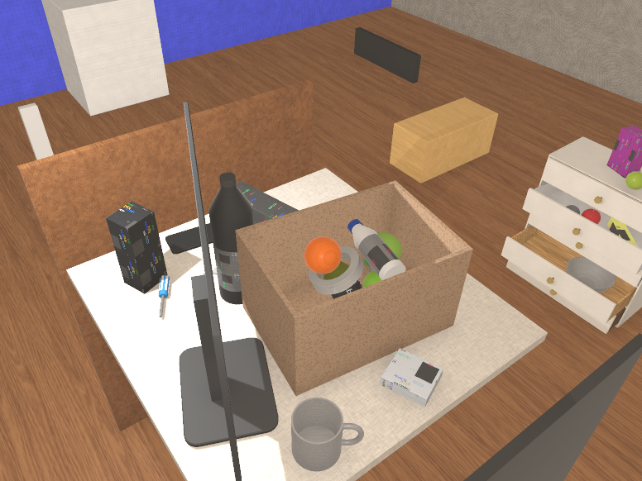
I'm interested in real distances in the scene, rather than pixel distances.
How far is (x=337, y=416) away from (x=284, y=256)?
373 mm

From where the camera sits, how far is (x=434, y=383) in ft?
3.495

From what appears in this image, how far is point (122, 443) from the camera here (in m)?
1.857

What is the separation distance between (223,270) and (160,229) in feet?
1.403

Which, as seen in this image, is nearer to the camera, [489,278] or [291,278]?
[291,278]

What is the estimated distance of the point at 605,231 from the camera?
2055 millimetres

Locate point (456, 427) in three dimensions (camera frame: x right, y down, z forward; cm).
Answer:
(46.3, 64.2, 192.7)

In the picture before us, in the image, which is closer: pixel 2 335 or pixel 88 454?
pixel 88 454

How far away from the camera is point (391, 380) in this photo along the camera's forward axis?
1069 millimetres

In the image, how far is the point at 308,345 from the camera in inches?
38.98

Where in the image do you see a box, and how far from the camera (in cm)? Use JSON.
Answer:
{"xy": [411, 377], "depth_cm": 107.6}

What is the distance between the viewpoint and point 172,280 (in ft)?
4.268

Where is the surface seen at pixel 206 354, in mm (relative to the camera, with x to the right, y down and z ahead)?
(-196, 196, 959)

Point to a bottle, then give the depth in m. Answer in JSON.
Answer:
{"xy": [375, 250], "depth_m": 1.088}

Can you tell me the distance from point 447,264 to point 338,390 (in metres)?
0.320

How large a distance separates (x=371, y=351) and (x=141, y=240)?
1.752 feet

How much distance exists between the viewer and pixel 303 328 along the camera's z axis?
0.955 m

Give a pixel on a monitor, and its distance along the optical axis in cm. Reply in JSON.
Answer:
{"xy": [239, 361], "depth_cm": 111.6}

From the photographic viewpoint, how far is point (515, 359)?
116.7 cm

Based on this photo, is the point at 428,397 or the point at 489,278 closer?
the point at 428,397
